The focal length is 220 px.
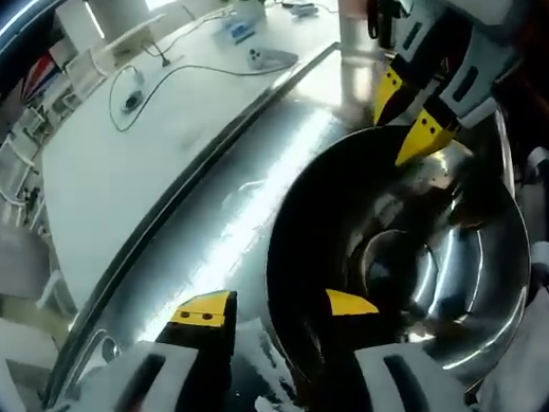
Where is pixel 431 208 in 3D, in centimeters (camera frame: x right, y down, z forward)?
(13.0, 0.4, 15.3)

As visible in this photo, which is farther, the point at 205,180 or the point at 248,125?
the point at 248,125

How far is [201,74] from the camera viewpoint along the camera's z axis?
1.714 ft

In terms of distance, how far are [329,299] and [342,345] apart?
0.114ft

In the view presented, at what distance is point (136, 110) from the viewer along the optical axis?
0.508 m

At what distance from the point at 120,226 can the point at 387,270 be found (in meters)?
0.391

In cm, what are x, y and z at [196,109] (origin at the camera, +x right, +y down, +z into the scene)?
(-17.0, -20.8, 43.4)

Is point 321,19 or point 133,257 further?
point 321,19

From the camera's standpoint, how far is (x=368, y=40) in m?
0.287

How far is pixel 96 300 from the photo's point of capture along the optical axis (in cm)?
20.6

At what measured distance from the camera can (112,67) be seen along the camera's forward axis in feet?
6.528

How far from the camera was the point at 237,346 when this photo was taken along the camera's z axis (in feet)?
0.581

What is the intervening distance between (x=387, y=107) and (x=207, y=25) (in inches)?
47.07

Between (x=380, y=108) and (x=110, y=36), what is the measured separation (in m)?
6.198

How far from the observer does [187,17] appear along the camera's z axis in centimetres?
245.4

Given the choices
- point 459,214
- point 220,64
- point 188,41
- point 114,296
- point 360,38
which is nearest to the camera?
point 459,214

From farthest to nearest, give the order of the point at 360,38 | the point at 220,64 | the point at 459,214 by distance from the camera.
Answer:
the point at 220,64 > the point at 360,38 > the point at 459,214

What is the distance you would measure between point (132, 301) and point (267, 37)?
79.2 cm

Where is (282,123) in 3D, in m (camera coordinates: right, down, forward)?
(0.012, -0.114, 0.297)

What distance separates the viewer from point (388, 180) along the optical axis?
0.526 ft

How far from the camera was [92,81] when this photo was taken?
1.601m

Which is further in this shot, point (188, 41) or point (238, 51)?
point (188, 41)

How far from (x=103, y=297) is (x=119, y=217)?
0.164 meters
